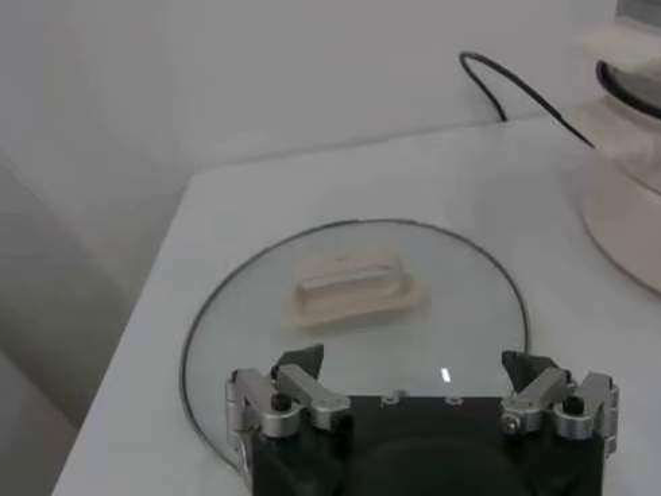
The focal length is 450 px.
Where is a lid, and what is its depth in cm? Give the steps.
Position in the image: (383, 290)
Edge pixels: (181, 367), (514, 286)
Apparent span = sqrt((514 - 181)**2 + (367 - 286)**2) = 343 px
Real span ~ 28.0 cm
Depth = focal length * real span / apparent span = 450 * 28.0 / 343 = 36.7 cm
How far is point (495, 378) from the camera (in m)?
0.315
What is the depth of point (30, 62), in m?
0.514
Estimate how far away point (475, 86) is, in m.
0.617
